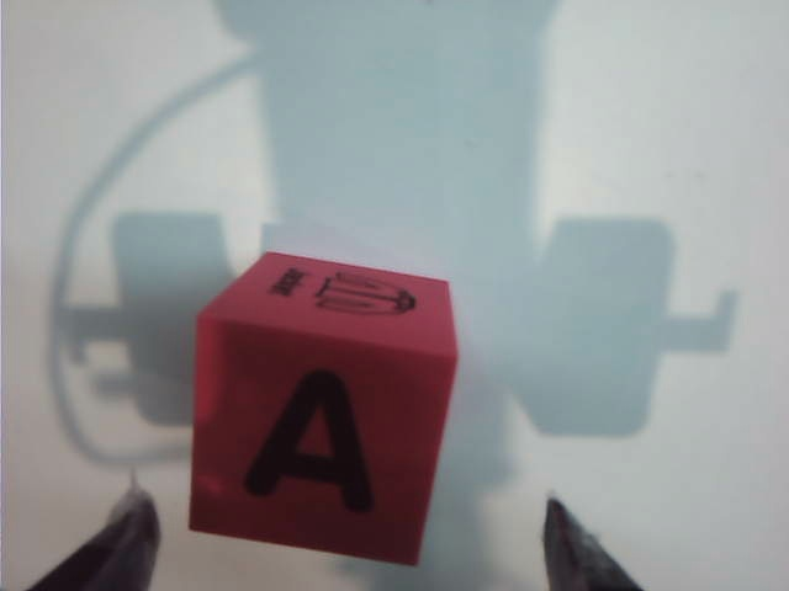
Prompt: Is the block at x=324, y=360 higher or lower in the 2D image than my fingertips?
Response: higher

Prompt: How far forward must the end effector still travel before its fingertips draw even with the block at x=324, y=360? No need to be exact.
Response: 1 inch

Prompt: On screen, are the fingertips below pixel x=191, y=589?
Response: no

